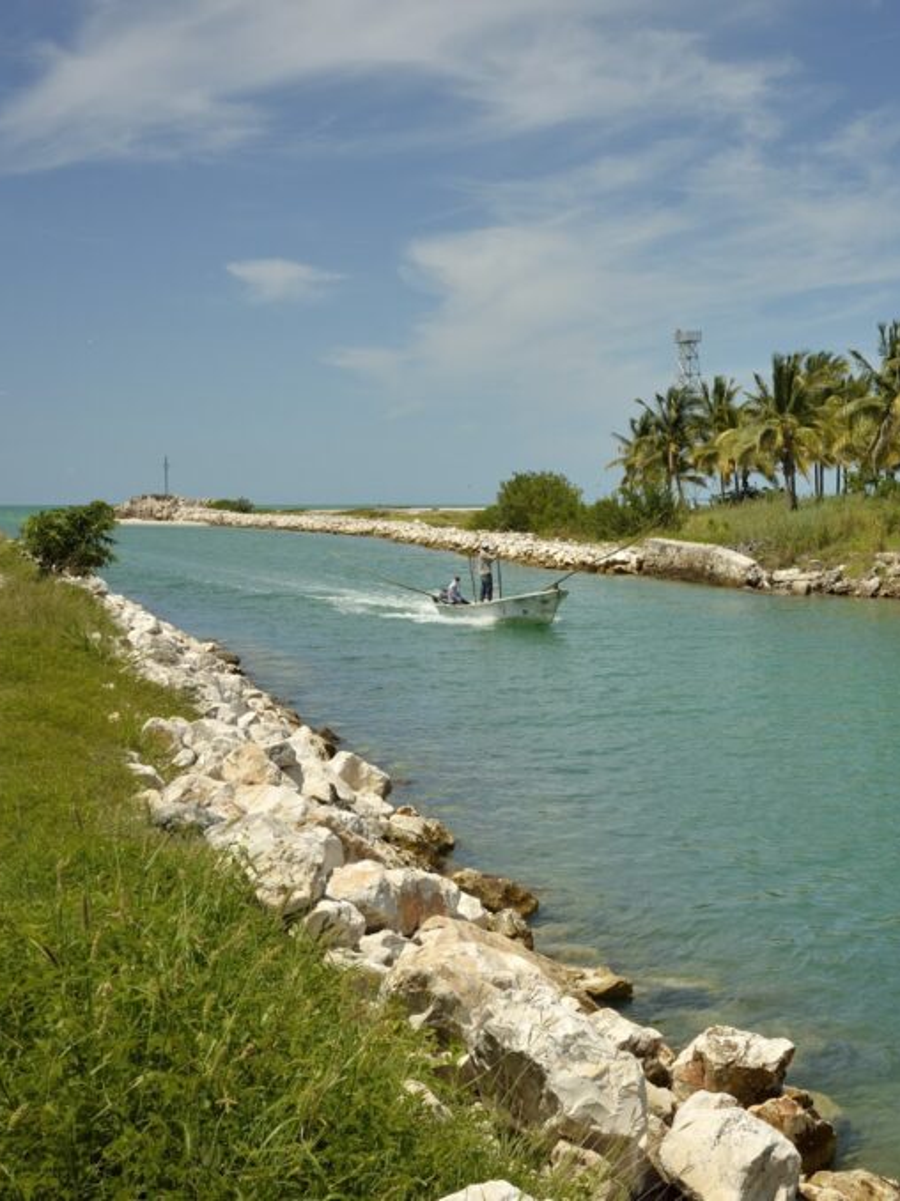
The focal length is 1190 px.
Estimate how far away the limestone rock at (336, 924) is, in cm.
668.0
